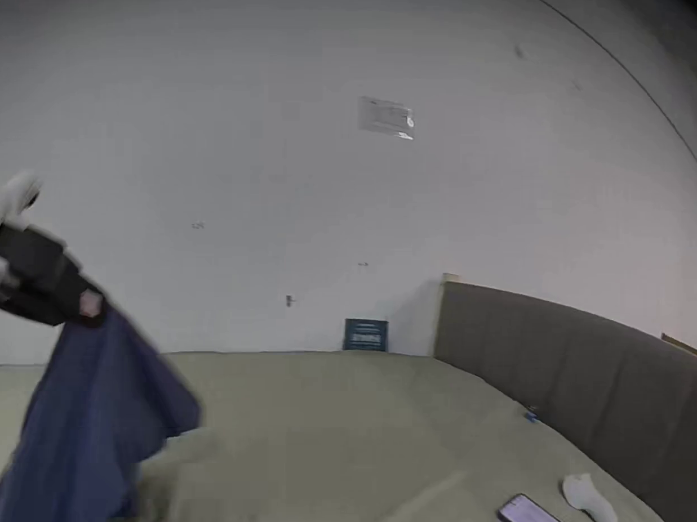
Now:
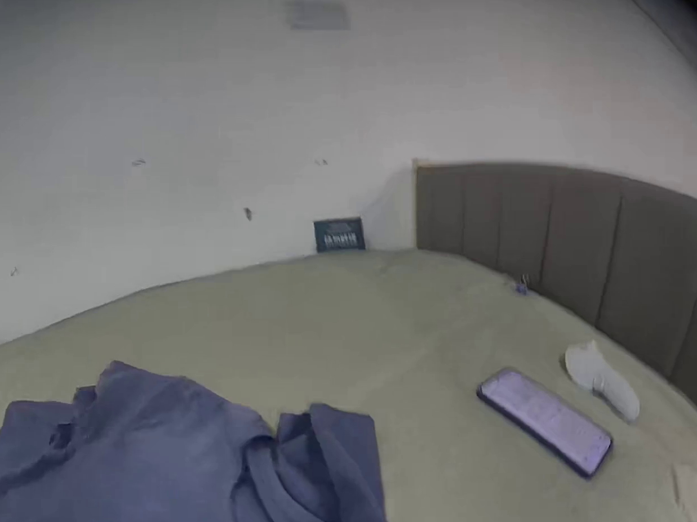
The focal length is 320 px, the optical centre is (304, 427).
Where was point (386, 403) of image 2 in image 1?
[431, 520]
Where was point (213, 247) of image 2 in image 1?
[251, 325]
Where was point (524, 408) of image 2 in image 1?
out of view
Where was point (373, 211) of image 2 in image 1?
[400, 316]
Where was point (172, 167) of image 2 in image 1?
[228, 238]
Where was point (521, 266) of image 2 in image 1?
[531, 395]
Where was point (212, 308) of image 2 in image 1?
[259, 394]
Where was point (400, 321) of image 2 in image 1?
[434, 443]
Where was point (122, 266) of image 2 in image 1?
[161, 321]
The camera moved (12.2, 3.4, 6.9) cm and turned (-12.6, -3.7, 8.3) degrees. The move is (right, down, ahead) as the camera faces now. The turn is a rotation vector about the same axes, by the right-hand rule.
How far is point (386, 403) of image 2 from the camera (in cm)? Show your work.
Match in image 1: (431, 520)
Lens distortion: too large to triangulate
Depth ≈ 33.6 cm
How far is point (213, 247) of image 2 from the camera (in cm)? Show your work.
Match in image 1: (251, 325)
Lens distortion: too large to triangulate
Depth ≈ 98.0 cm
